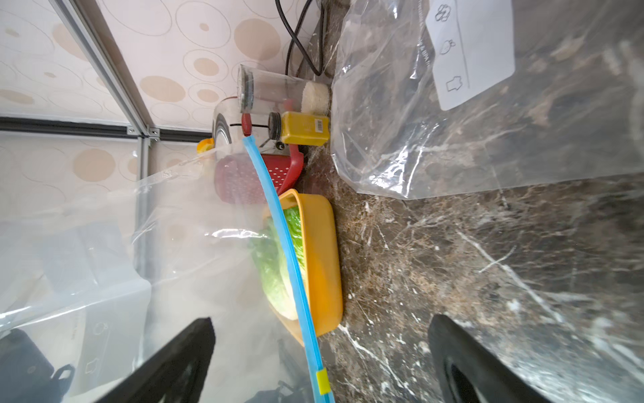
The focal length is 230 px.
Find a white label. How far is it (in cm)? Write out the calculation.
Position in the image: (470, 27)
Endpoints: (435, 55), (513, 52)
Size in the image = sqrt((513 - 435)**2 + (55 - 52)**2) = 78 px
Real size ~ 5.5 cm
Depth = focal length * real size / size in the image = 230 * 5.5 / 78 = 16.2 cm
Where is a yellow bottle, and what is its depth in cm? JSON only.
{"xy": [296, 128], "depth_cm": 38.0}
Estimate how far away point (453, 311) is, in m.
0.207
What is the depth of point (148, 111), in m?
0.706
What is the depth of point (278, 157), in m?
0.489
